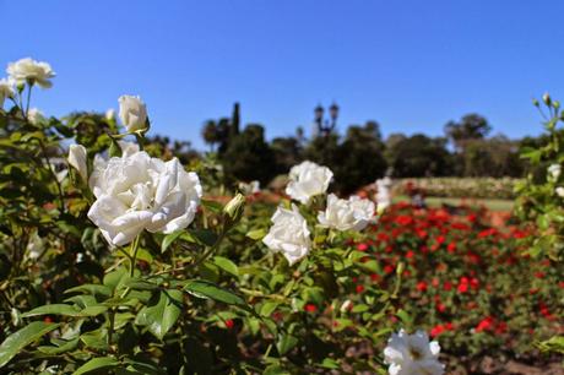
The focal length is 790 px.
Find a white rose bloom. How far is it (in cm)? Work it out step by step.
Pixel: (141, 196)
Edges: (96, 200), (201, 193)
Apparent size = sqrt((201 - 96)^2 + (200 - 193)^2) = 105 px
Actual size: about 9.5 cm
Depth = focal length * actual size / apparent size = 790 * 9.5 / 105 = 71.5 cm
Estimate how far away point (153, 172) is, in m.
0.715
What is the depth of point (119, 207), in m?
0.710
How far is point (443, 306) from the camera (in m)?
1.059
